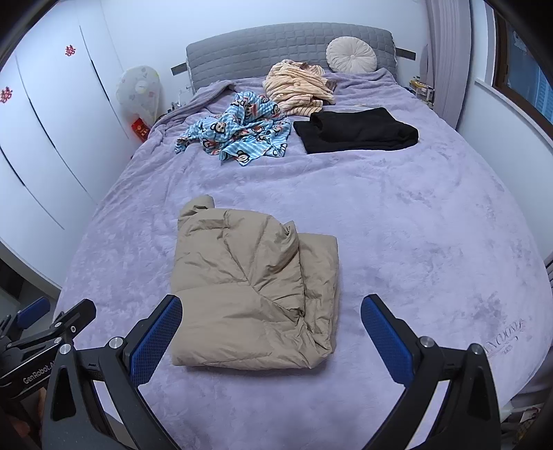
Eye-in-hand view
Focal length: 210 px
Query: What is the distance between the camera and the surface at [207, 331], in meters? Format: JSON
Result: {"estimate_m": 0.276}
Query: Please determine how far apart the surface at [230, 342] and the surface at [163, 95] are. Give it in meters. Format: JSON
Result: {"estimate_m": 2.255}
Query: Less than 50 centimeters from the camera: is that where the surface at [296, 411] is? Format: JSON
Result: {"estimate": true}
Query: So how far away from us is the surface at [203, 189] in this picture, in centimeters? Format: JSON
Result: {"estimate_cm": 64.2}
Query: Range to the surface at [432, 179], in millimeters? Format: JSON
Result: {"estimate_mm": 523}
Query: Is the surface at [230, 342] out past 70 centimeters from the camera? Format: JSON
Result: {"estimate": false}
